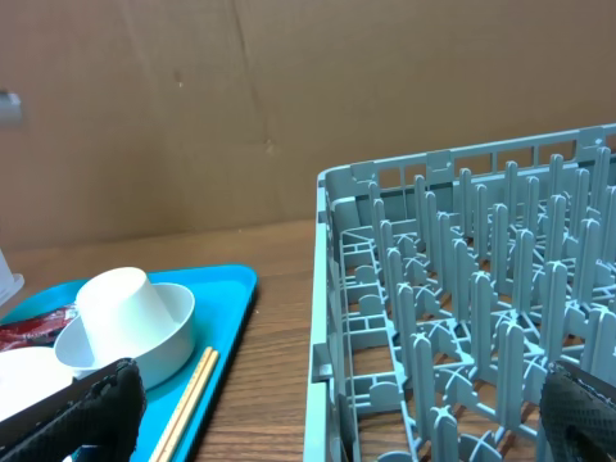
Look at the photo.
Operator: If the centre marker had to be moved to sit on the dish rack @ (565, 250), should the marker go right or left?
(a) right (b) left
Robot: (a) right
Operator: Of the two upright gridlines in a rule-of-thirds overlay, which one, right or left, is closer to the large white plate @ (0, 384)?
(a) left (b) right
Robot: (a) left
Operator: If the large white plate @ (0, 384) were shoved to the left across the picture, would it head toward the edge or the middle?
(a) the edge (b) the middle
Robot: (a) the edge
